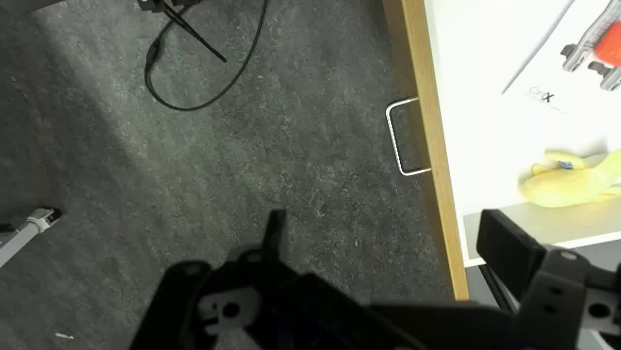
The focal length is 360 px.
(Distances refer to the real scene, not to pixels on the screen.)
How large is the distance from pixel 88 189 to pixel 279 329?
1.789 meters

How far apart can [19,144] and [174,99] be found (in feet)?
2.446

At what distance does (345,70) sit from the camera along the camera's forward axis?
1.206m

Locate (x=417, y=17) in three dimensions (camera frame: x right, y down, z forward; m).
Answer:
(0.090, -0.135, 0.305)

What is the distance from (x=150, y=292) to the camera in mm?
1942

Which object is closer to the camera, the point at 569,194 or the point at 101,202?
the point at 569,194

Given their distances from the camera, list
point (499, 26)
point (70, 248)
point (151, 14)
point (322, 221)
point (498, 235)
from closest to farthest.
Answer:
point (498, 235) → point (499, 26) → point (151, 14) → point (322, 221) → point (70, 248)

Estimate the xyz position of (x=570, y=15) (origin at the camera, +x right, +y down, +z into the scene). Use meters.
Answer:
(0.285, -0.177, 0.393)

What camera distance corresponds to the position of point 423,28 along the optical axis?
1.013 ft

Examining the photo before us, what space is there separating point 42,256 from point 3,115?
0.793m

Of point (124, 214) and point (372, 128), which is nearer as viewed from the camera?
point (372, 128)

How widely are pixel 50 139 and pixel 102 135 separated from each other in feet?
0.754

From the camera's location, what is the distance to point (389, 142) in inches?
52.18

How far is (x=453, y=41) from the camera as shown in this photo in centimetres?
41.4

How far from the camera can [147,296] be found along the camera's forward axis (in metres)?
1.965

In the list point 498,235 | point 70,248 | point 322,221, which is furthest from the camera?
point 70,248

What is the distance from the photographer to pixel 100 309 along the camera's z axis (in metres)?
2.045

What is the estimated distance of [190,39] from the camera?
1.196 meters

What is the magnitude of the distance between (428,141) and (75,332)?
8.414 feet

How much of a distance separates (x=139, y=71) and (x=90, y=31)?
19.1 centimetres

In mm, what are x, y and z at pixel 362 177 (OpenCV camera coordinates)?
(200, 8, 1416)

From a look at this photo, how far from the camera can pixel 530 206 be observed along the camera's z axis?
49.3 centimetres

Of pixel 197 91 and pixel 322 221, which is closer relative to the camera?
pixel 197 91
